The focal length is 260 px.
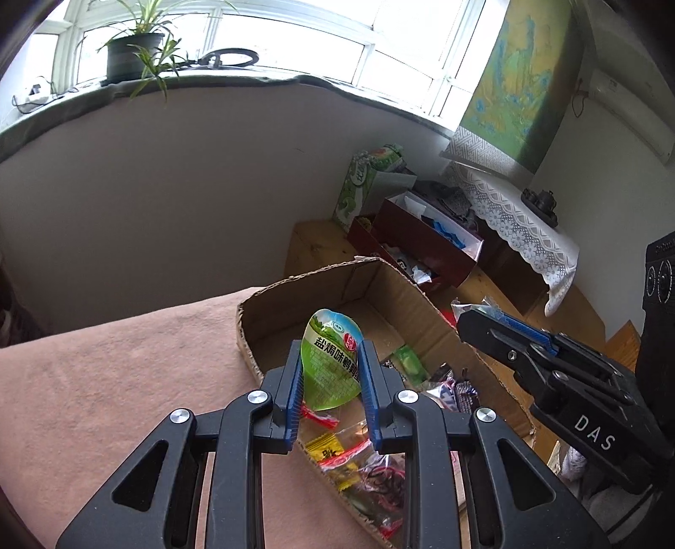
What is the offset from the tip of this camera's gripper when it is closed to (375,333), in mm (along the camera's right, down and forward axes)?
(46, 21, 141)

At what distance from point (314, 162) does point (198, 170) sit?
32.2 centimetres

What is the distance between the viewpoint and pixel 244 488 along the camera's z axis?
43mm

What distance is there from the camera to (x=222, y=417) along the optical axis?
6.7cm

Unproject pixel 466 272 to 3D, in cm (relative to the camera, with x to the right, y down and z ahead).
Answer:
(35.6, -2.3, 62.7)

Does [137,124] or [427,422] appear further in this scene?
[137,124]

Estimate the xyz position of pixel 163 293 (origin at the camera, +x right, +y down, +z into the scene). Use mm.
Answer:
(-542, 39, 705)

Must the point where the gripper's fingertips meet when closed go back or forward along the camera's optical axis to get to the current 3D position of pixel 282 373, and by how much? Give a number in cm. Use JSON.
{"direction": "back", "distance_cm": 3.7}

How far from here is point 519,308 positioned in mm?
1022

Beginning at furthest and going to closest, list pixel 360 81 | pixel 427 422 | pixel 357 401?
pixel 360 81
pixel 357 401
pixel 427 422

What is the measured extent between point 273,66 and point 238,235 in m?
0.987

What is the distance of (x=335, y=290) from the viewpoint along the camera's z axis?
264mm

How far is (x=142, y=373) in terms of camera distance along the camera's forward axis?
17.3 centimetres

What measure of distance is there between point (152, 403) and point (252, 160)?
23.00 inches

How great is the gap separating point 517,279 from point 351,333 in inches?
54.63

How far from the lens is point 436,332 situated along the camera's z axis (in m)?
0.242

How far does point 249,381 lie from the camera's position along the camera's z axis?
0.205 meters

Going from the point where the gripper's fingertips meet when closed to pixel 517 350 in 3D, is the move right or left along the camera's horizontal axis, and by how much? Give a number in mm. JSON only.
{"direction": "right", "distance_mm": 85}

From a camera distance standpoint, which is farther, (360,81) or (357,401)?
(360,81)

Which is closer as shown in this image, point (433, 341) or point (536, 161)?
point (433, 341)

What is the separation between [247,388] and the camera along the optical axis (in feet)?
0.661

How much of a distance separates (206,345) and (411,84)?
6.496ft

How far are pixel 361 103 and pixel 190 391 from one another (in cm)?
74.9

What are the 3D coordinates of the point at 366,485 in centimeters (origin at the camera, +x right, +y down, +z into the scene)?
(2.0, 12.2, 11.9)

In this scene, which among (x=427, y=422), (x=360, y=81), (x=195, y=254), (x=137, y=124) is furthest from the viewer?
(x=360, y=81)

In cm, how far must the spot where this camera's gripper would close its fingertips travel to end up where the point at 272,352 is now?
11.7

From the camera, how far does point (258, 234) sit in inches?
30.31
